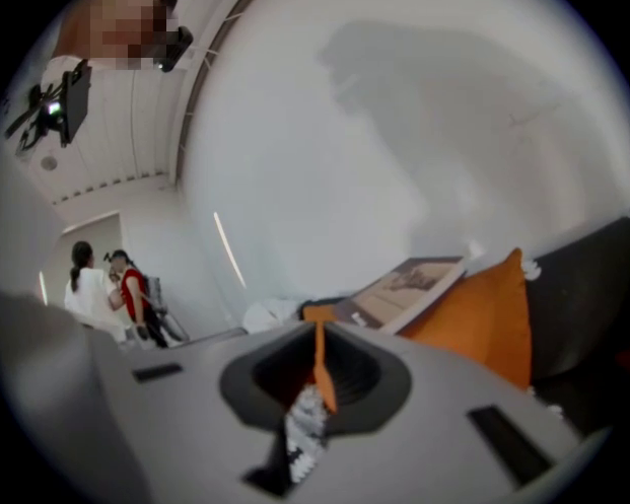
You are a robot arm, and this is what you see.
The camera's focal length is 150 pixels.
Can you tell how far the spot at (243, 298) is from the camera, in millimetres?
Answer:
1288 millimetres.
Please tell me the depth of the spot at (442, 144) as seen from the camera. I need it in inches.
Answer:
8.8 inches.
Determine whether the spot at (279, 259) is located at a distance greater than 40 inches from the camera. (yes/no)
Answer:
No.
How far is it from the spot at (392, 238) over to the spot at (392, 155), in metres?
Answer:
0.206 metres.
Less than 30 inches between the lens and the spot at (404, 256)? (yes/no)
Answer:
Yes.
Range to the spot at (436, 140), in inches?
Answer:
9.0 inches.
